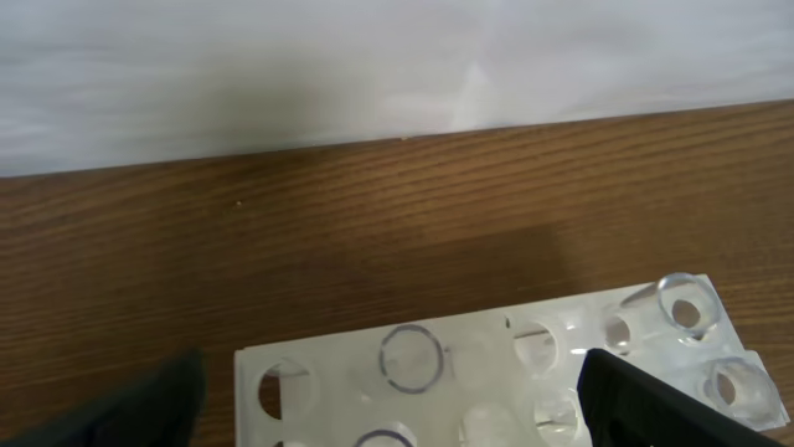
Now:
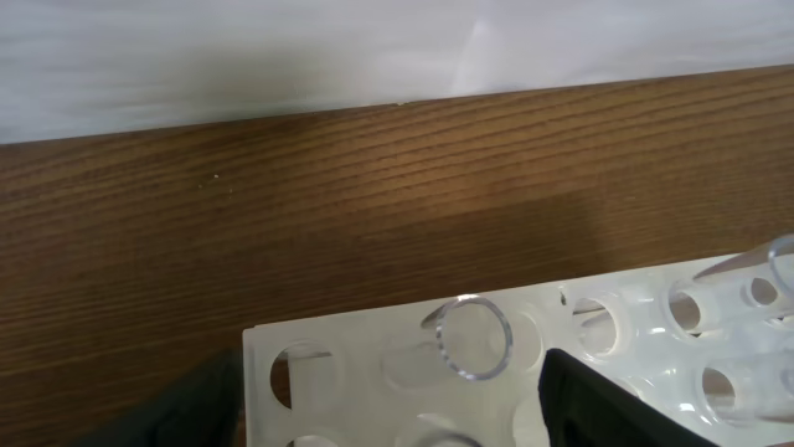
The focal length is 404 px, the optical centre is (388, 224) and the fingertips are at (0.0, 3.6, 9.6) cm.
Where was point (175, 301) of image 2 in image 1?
[201, 316]
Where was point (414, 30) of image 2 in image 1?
[416, 76]
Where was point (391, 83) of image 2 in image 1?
[393, 120]
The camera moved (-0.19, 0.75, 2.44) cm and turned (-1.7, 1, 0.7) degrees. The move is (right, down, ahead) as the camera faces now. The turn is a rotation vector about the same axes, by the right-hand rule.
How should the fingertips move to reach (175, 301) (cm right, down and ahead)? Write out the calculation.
In image 1: (201, 316)
Lens distortion: small
Corrected for the turn = (201, 316) rotated by (1.7, -1, -0.7) degrees = (195, 306)
Disparity in x = 195 - 175 = 20 px
Pixels from centre = 195 - 388 = -193 px
Depth = (focal length * move right - pixels from centre * move ahead) / disparity = (404 * (-0.19) - (-193) * 2.44) / 20 = (-76.76 - (-470.92)) / 20 = 394.16 / 20 = 19.7 cm
Right of the camera = (x - centre x) * depth / focal length = (175 - 388) * 19.7 / 404 = -10.4 cm
Down from the camera = (y - centre y) * depth / focal length = (301 - 224) * 19.7 / 404 = 3.8 cm
Offset = (right, down, depth) - fingertips = (-10.4, 3.8, 19.7) - (0.0, 3.6, 9.6) = (-10.4, 0.2, 10.1) cm
If I closed now, would that point be between the fingertips? no
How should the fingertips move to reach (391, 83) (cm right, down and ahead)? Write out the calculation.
In image 1: (393, 120)
Lens distortion: small
Corrected for the turn = (393, 120) rotated by (1.7, -1, -0.7) degrees = (385, 107)
Disparity in y = 107 - 83 = 24 px
Pixels from centre = 107 - 224 = -117 px
Depth = (focal length * move down - pixels from centre * move ahead) / disparity = (404 * 0.75 - (-117) * 2.44) / 24 = (303 - (-285.48)) / 24 = 588.48 / 24 = 24.5 cm
Right of the camera = (x - centre x) * depth / focal length = (391 - 388) * 24.5 / 404 = 0.2 cm
Down from the camera = (y - centre y) * depth / focal length = (83 - 224) * 24.5 / 404 = -8.6 cm
Offset = (right, down, depth) - fingertips = (0.2, -8.6, 24.5) - (0.0, 3.6, 9.6) = (0.2, -12.2, 14.9) cm
If I closed now, would that point be between the fingertips? no
